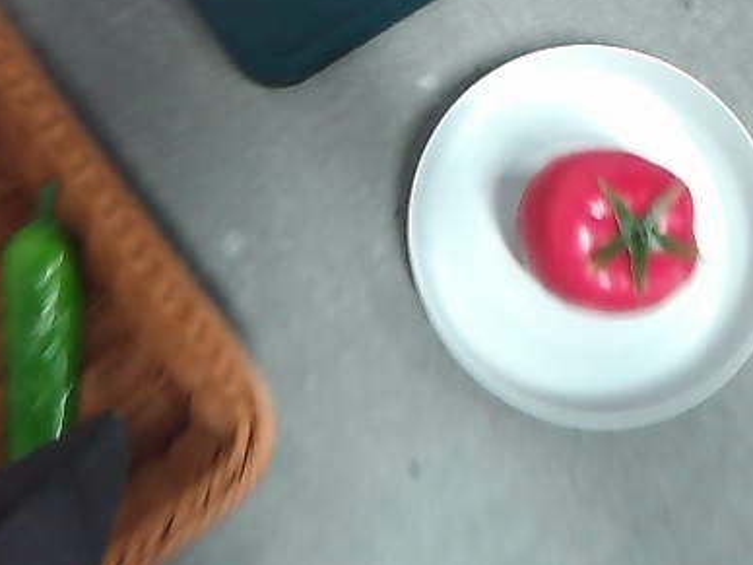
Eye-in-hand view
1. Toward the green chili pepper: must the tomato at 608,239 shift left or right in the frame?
left
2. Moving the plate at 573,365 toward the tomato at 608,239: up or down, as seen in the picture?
up
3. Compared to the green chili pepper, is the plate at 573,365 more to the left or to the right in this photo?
right
